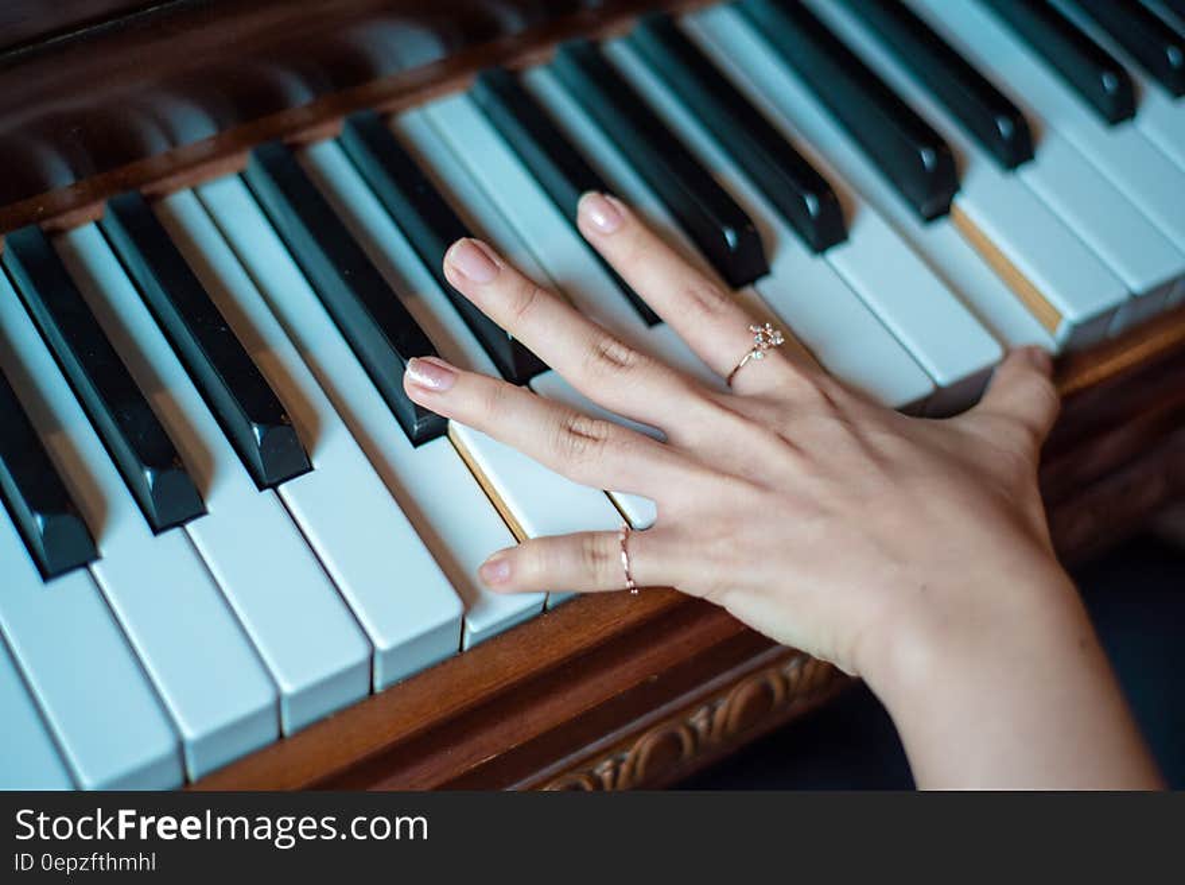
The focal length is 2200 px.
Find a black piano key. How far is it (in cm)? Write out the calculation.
Pixel: (344, 282)
Edges: (260, 147), (438, 435)
Size in the image = √((438 − 260)² + (435 − 147)²) = 339 px
Actual size ≈ 8.8 cm
Depth = focal length × actual size / size in the image = 2200 × 8.8 / 339 = 57.1 cm
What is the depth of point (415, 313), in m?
0.579
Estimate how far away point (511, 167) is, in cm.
61.8
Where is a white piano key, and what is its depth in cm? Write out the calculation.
Pixel: (164, 579)
Edges: (59, 240), (225, 761)
Size in the image = √((225 − 59)² + (761 − 240)²) = 547 px
Actual size ≈ 12.9 cm
Depth = focal length × actual size / size in the image = 2200 × 12.9 / 547 = 51.9 cm
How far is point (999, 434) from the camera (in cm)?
57.4
